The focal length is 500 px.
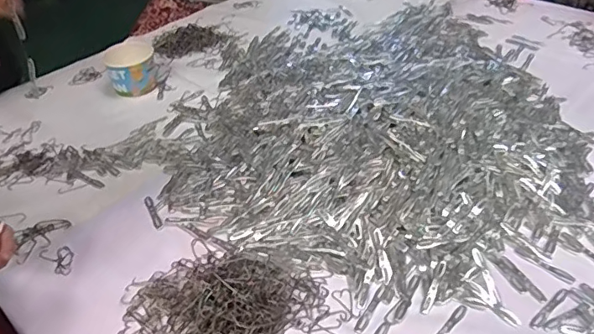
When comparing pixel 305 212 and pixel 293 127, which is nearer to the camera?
pixel 305 212

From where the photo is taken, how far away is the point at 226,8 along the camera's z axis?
1229 mm

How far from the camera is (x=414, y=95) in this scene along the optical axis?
73.9 centimetres

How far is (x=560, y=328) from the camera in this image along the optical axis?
0.52 m

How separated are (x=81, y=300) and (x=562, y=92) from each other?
81.4 cm

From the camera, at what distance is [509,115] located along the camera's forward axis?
756 mm

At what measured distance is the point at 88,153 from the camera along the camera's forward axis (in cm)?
79.8

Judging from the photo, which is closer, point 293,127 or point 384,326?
point 384,326

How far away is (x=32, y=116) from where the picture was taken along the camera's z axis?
888 millimetres

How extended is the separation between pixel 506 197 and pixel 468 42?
464 millimetres

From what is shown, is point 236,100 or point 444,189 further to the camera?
point 236,100

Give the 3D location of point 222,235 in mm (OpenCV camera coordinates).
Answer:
(-95, 88, 643)

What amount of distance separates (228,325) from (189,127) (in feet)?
1.36

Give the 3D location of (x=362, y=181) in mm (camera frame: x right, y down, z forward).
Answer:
(84, 19, 644)

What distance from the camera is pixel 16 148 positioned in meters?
0.82

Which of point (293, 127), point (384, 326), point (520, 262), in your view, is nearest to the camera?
point (384, 326)

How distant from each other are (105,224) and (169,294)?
6.71 inches

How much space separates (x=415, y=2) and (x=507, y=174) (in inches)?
26.05

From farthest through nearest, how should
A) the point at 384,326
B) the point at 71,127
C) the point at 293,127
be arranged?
the point at 71,127, the point at 293,127, the point at 384,326

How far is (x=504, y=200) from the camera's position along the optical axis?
0.65 m

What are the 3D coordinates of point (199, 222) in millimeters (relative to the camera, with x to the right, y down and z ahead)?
(-129, 74, 662)

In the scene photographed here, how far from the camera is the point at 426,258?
1.947ft

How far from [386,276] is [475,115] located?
29.5cm
